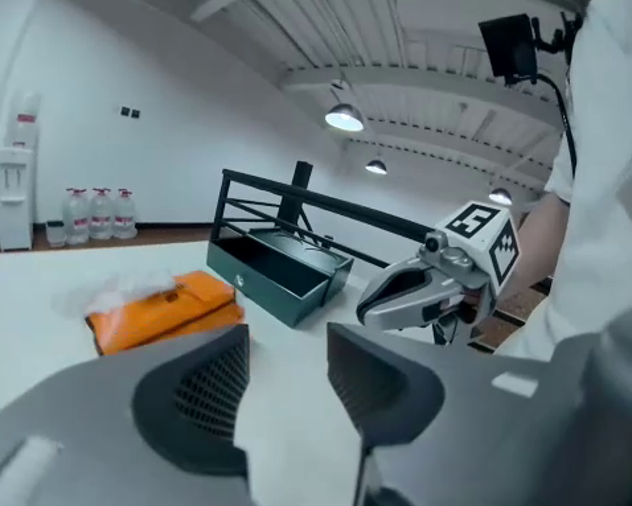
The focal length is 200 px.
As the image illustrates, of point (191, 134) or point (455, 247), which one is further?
point (191, 134)

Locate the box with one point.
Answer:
(304, 295)

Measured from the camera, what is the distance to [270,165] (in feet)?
10.821

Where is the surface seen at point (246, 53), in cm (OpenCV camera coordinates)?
(-93.3, -294.3, 196.4)

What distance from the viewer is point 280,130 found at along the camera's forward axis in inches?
125.09

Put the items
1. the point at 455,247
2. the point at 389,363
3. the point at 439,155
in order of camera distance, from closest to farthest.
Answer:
the point at 389,363 → the point at 455,247 → the point at 439,155

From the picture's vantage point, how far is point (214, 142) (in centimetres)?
228.1

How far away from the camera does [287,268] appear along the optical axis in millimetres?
432

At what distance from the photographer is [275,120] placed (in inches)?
117.89

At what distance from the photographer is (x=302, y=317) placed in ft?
1.087

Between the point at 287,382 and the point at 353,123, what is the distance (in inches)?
108.11

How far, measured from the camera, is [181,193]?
7.201 ft

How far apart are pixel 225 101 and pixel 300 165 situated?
60.76 inches

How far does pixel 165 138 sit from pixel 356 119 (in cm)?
235.8

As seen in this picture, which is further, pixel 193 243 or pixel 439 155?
pixel 439 155

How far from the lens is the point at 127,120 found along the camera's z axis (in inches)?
50.51

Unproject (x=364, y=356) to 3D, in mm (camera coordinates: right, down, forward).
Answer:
(23, 47, 88)

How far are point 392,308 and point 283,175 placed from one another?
3873mm
